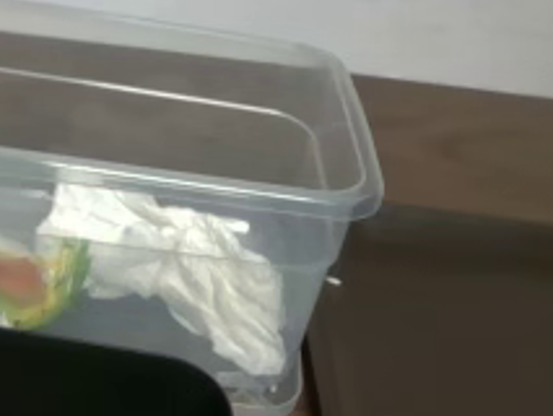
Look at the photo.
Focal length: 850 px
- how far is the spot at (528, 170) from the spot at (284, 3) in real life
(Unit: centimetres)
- Looks like 20.3 centimetres.
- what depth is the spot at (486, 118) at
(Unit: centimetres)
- Roughly 62.8 centimetres from the viewpoint.
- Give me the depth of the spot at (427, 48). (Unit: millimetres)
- 643 millimetres from the camera.
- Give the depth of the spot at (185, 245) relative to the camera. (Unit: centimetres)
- 28.8 centimetres.
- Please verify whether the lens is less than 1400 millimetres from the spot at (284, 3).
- yes
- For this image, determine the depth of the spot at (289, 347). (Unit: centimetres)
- Approximately 32.6 centimetres.
